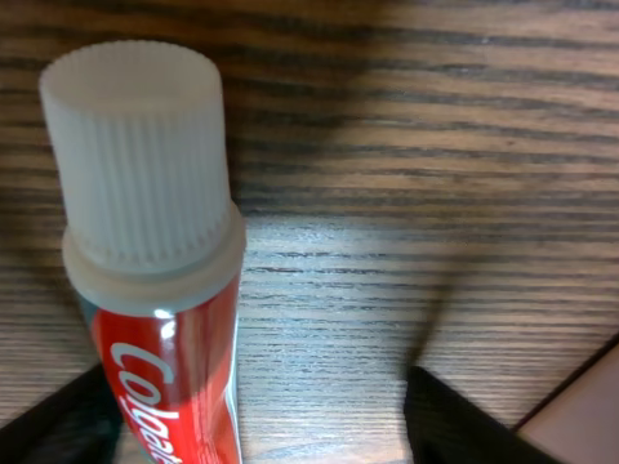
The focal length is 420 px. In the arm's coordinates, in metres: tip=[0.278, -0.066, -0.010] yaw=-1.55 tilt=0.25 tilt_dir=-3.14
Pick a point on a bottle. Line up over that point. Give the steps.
Bottle: pixel (130, 90)
Where the gripper would land: (259, 372)
Gap right in the image: about -0.011 m
Gap up in the image: about 0.072 m
Image right, in the arm's axes = (cos(yaw), sin(yaw)) = (cos(-1.55), sin(-1.55)) = (0.021, -1.000)
Image up, in the arm's axes = (-sin(yaw), cos(yaw)) = (1.000, 0.021)
Move = gap right * image right + gap up * image up = -0.011 * (0.021, -1.000) + 0.072 * (1.000, 0.021) = (0.072, 0.013) m
Goal = tip + move = (0.278, -0.066) + (0.072, 0.013) = (0.350, -0.053) m
Distance to move = sqrt(0.072^2 + 0.013^2) = 0.073 m
Lined up before the move (within 0.02 m)? 0.073 >= 0.02, so no
